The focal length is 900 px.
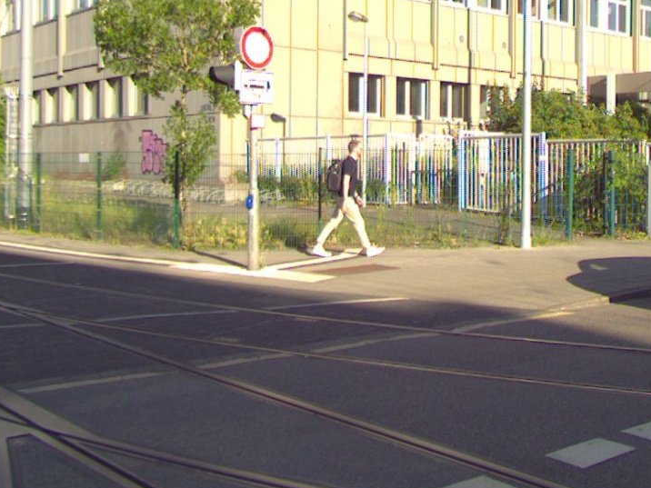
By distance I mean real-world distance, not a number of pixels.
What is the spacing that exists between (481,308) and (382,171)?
16.1 m

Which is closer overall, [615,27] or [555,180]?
[555,180]

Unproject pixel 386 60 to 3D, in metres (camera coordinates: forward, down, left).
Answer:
(33.66, -6.67, -2.33)

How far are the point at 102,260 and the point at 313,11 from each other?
19503 millimetres

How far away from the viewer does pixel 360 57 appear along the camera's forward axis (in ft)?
108

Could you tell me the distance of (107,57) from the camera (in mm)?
17241

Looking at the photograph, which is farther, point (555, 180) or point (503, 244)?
point (555, 180)

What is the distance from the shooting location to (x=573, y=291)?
10287 mm

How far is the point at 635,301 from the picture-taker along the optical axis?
987 cm

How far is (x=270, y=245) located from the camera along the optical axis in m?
16.2

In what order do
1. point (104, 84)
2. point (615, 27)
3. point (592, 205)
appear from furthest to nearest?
point (615, 27)
point (104, 84)
point (592, 205)

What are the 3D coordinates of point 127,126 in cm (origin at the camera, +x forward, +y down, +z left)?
(3495, -437, 757)

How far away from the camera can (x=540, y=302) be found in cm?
972

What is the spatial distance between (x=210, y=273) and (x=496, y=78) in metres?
23.5

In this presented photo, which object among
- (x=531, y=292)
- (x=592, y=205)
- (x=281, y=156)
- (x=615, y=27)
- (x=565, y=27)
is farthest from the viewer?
(x=615, y=27)

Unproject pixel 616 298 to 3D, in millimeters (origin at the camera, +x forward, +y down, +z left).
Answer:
(10153, 598, -3311)

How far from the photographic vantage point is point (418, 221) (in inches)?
767

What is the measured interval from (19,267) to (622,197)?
12.0 meters

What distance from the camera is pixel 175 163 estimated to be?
1612cm

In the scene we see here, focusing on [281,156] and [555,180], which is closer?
[555,180]

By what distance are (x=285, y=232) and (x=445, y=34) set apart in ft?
69.9

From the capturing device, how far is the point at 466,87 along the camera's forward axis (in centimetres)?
3686

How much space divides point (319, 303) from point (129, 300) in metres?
2.09
